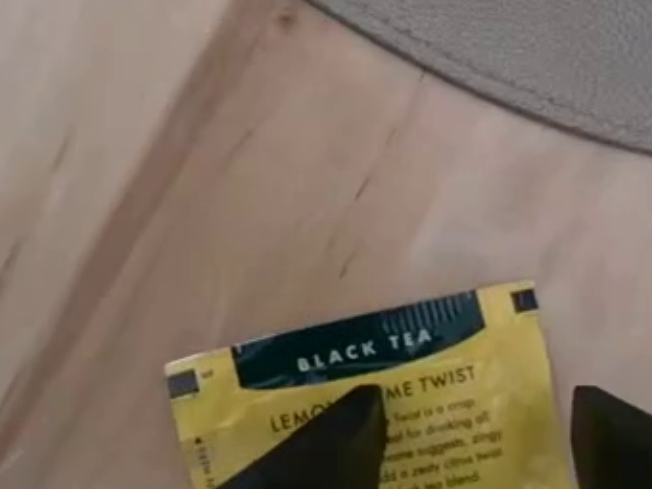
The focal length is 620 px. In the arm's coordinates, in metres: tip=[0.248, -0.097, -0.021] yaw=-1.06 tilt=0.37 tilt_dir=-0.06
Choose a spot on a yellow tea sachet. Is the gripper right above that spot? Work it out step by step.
Yellow tea sachet: at (436, 392)
Where the gripper would land: (478, 418)
Offset right in the image ≈ -0.009 m
Offset up in the image ≈ 0.008 m
Image right, in the arm's axes = (cos(yaw), sin(yaw)) = (cos(-1.06), sin(-1.06)) = (0.489, -0.872)
Image up, in the arm's axes = (-sin(yaw), cos(yaw)) = (0.872, 0.489)
Move = offset right × image right + offset up × image up = -0.009 × (0.489, -0.872) + 0.008 × (0.872, 0.489) = (0.003, 0.012) m
Target = tip + move = (0.248, -0.097) + (0.003, 0.012) = (0.251, -0.085) m
Distance to move = √(0.003² + 0.012²) = 0.012 m
Lined up (within 0.02 m)? 0.012 < 0.02, so yes
